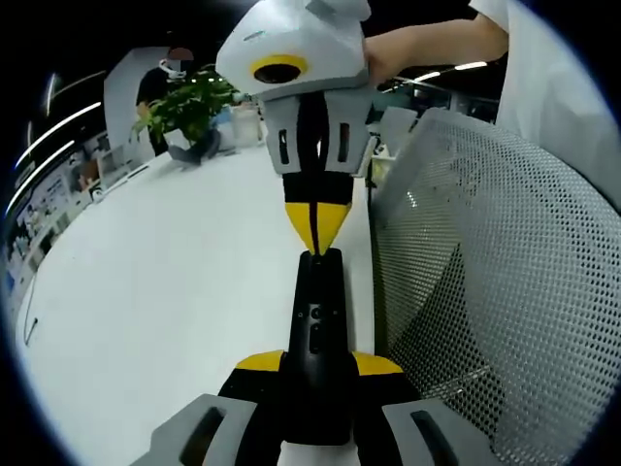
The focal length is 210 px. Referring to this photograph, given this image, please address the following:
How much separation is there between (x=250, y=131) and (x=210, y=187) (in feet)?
1.01

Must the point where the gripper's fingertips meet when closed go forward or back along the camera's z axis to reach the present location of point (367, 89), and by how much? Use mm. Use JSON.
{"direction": "back", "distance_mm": 31}

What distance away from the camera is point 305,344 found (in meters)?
0.11

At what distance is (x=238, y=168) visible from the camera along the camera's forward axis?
16.06 inches

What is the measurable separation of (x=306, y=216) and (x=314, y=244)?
0.02m

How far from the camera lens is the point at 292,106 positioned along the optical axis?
11.3 centimetres

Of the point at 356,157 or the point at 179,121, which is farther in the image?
the point at 179,121

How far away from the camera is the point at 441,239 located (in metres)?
0.16

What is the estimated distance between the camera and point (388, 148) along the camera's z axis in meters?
1.09

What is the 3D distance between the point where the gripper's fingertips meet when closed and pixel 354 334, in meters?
0.03

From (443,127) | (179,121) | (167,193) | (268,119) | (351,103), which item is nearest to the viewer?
(351,103)

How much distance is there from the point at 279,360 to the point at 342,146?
5.11 inches

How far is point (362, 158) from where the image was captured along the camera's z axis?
0.12 meters

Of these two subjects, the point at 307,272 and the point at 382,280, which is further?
the point at 382,280

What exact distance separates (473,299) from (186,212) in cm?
37.4

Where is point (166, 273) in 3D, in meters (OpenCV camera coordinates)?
(-0.171, 0.024, 0.177)

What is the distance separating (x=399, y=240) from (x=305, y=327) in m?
0.14

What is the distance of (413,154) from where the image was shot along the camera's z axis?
209mm

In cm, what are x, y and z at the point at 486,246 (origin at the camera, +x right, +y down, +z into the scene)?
(12.5, -0.4, 12.0)

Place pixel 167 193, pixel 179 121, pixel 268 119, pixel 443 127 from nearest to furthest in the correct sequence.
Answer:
pixel 268 119 → pixel 443 127 → pixel 167 193 → pixel 179 121

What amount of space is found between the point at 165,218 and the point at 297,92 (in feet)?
0.96

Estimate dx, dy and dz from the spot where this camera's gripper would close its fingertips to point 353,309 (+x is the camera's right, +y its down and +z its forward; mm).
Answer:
(27, -6, 28)

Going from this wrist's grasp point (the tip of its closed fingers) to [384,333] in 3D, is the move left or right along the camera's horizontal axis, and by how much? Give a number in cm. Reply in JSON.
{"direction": "right", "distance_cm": 5.5}

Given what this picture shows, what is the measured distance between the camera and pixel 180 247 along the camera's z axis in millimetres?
209

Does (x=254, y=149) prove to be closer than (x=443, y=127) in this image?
No

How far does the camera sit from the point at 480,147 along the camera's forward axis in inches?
4.87

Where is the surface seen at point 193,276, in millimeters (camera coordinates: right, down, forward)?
(-129, 25, 176)
